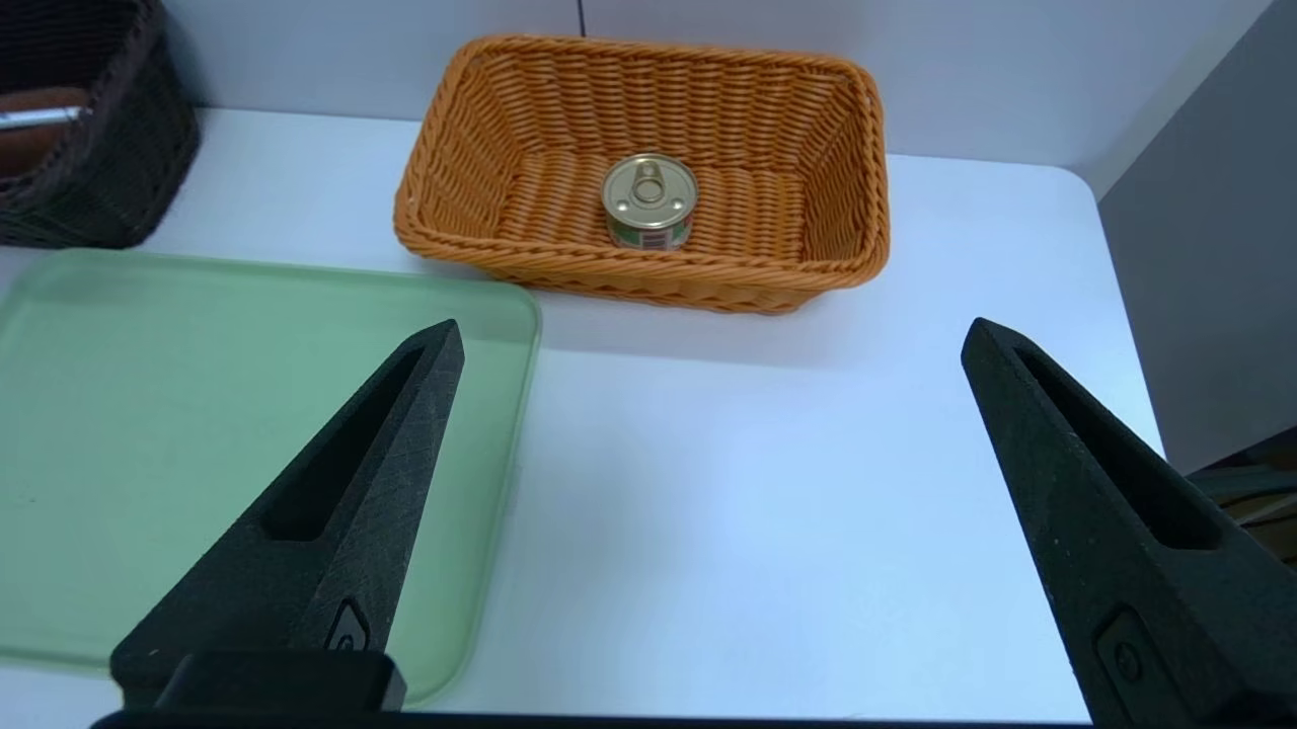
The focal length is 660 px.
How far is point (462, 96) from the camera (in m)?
0.451
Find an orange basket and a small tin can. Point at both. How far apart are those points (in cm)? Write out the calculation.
Orange basket: at (551, 104), depth ≈ 49.3 cm
Small tin can: at (651, 185), depth ≈ 45.1 cm
Offset across the image ≈ 10.5 cm
Depth offset = 49.3 − 45.1 = 4.2 cm
Straight-line distance = √(offset across the image² + depth offset²) = √(10.5² + 4.2²) = 11.3 cm
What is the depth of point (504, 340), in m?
0.443
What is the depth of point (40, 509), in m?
0.391
